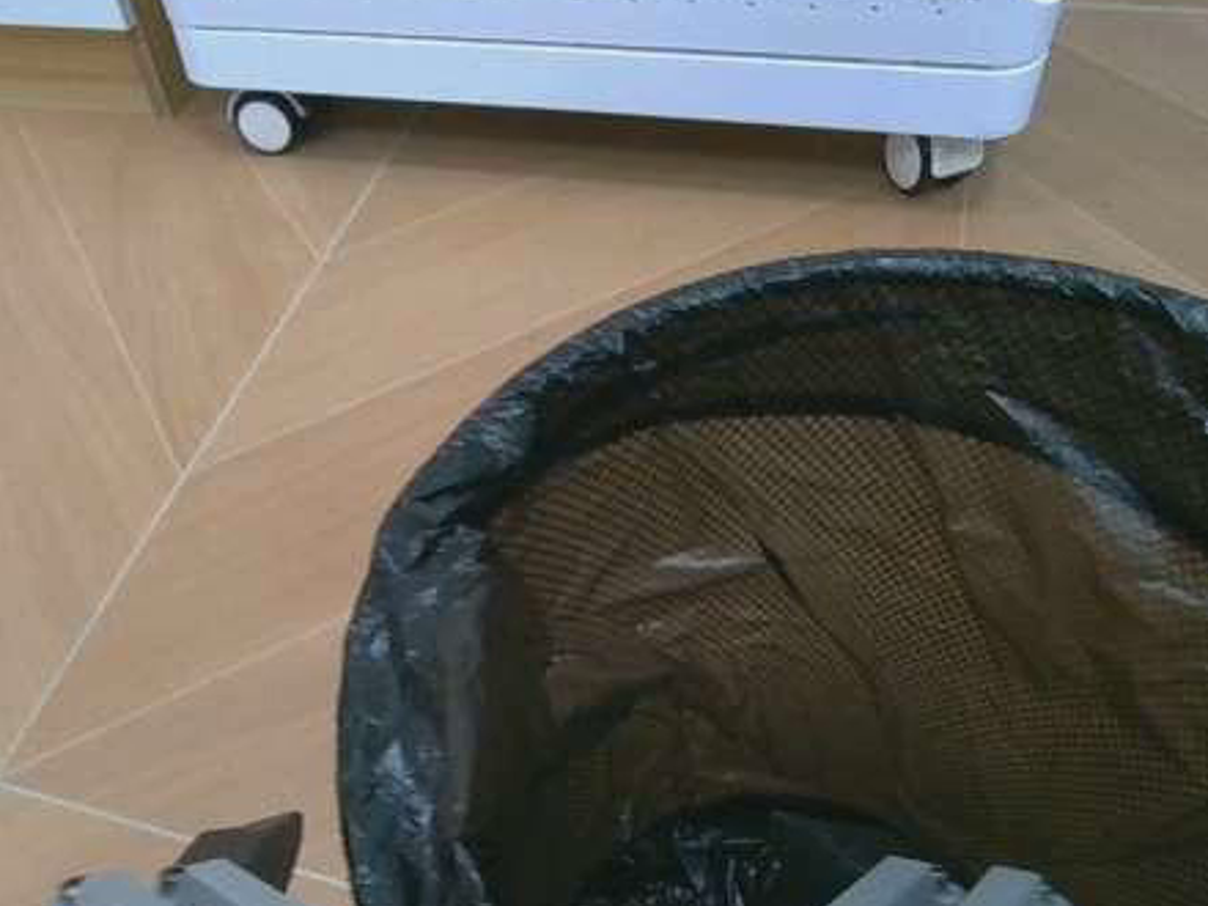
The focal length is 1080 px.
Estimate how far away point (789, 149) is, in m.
0.745
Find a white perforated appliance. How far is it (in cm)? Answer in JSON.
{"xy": [904, 26], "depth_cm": 59.8}
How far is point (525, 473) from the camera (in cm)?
26.0
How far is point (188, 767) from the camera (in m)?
0.503
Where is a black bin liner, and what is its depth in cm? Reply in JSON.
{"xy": [954, 558], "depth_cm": 29.8}
